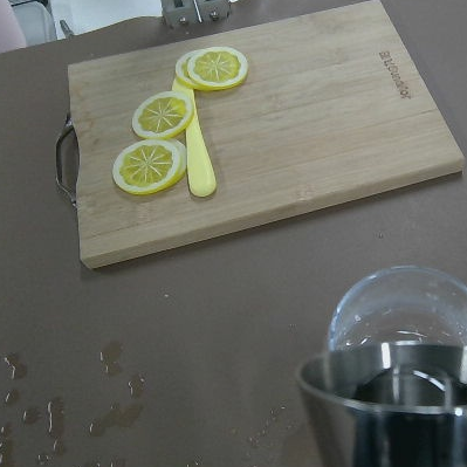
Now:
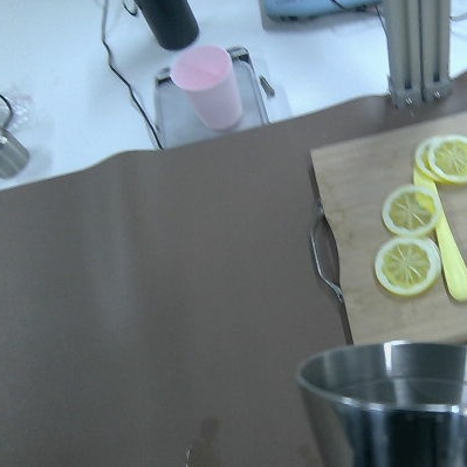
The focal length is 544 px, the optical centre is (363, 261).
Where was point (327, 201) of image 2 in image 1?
[76, 112]
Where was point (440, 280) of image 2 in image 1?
[183, 178]
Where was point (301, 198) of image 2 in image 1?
[56, 113]
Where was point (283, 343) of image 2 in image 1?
[9, 254]
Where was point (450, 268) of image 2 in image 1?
[193, 166]
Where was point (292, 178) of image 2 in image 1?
[49, 95]
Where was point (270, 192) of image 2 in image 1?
[23, 109]
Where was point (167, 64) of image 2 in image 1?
out of view
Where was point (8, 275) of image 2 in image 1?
out of view
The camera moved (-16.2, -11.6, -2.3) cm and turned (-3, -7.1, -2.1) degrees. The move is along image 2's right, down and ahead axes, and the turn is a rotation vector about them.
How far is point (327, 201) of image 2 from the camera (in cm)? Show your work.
Match in image 1: (76, 112)
Lens distortion: small
Corrected for the turn = (76, 112) rotated by (3, 7.1, 2.1) degrees = (159, 81)
Parallax in x = 159 - 327 = -168 px
Pixels from centre = 159 - 363 = -204 px
Depth = (focal length · move right - pixels from centre · move ahead) / parallax = (544 · (-16.2) - (-204) · (-2.3)) / (-168) = (-8812.8 - 469.2) / (-168) = -9282 / (-168) = 55.2 cm
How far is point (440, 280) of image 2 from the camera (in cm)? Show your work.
Match in image 1: (183, 178)
Lens distortion: small
Corrected for the turn = (183, 178) rotated by (3, 7.1, 2.1) degrees = (257, 147)
Parallax in x = 257 - 440 = -183 px
Pixels from centre = 257 - 363 = -106 px
Depth = (focal length · move right - pixels from centre · move ahead) / parallax = (544 · (-16.2) - (-106) · (-2.3)) / (-183) = (-8812.8 - 243.8) / (-183) = -9056.6 / (-183) = 49.5 cm
